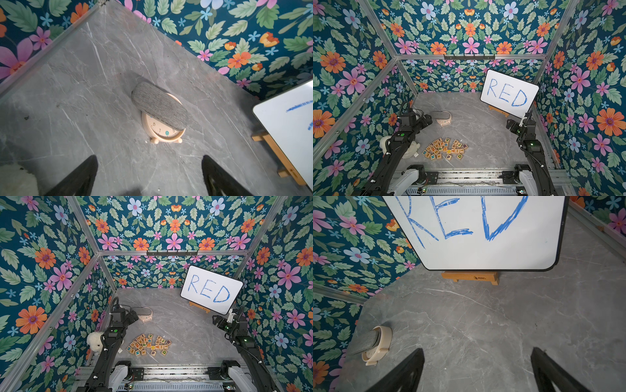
**Question:** Quick check: fingertips to the grey case seen at (x=158, y=105), along the approach axis, how far? Answer in m.
**Answer:** Approximately 0.151 metres

**Question:** Figure out whether the grey case seen at (x=158, y=105) lies left or right of the hand.
**Answer:** Right

